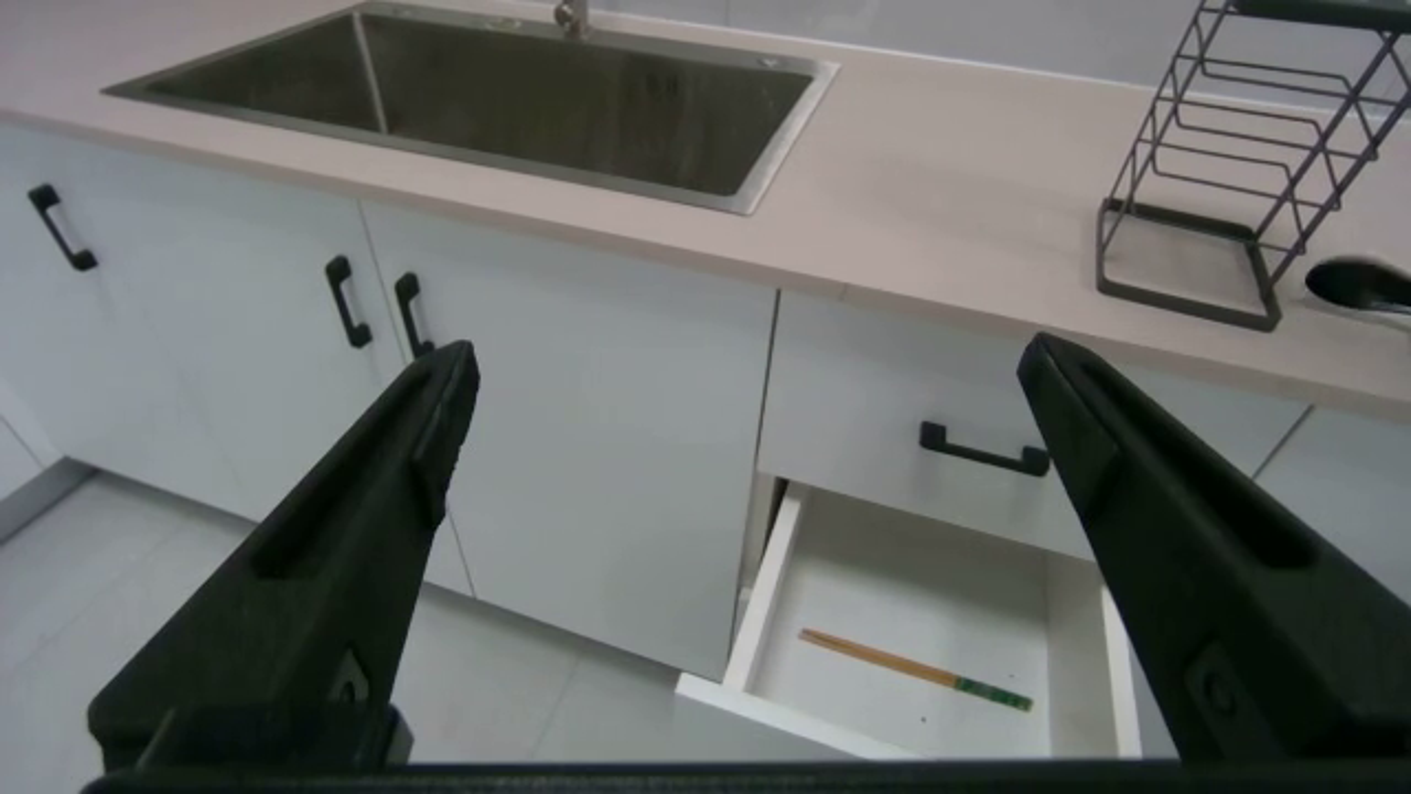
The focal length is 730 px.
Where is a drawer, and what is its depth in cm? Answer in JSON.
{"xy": [949, 596], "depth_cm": 81.4}
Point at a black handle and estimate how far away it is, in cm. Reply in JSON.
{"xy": [1030, 464], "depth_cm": 58.0}
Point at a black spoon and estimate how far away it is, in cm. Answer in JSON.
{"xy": [1354, 283], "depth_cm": 52.7}
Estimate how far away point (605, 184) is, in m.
0.62
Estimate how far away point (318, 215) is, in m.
0.66
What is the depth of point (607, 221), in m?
0.58
